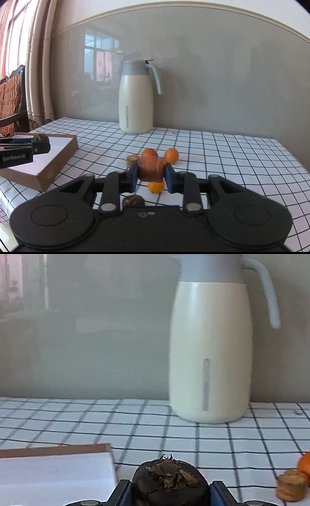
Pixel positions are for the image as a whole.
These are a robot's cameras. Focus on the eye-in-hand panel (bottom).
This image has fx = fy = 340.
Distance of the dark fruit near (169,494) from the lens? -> approximately 136 mm
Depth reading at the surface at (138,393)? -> approximately 645 mm
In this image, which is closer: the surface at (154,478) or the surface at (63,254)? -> the surface at (154,478)
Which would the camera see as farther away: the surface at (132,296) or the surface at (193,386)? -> the surface at (132,296)
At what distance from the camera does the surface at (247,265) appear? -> approximately 478 mm
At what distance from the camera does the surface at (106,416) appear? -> approximately 557 mm
